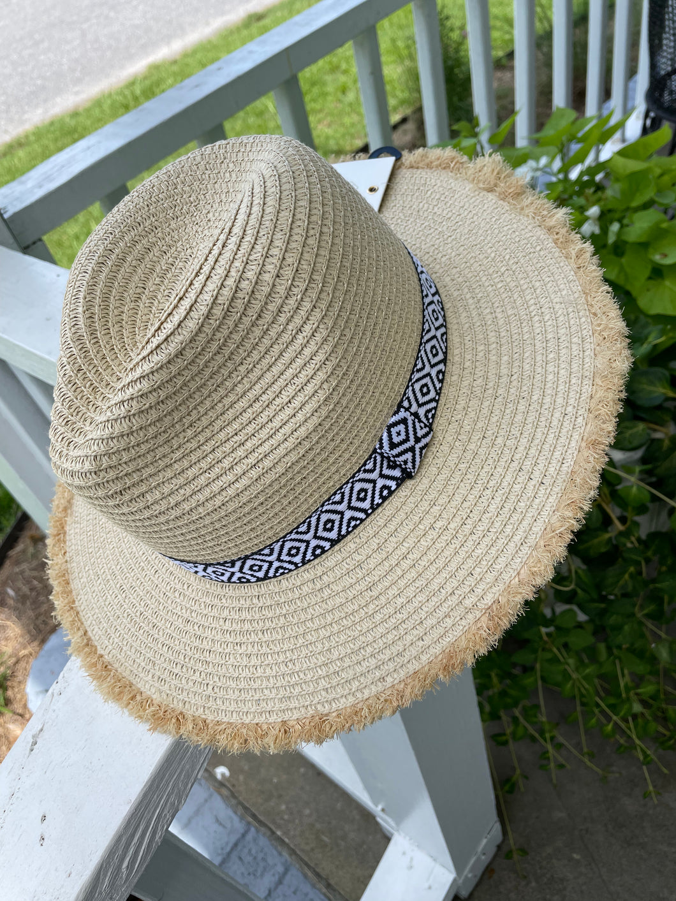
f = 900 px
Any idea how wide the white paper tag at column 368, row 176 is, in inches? 1.6
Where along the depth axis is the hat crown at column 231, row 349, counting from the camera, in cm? 42.4
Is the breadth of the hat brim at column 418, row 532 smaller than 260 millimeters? No.
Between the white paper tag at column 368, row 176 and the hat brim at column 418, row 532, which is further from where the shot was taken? white paper tag
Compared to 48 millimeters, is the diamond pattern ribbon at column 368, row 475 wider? No.
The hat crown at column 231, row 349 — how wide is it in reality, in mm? 169
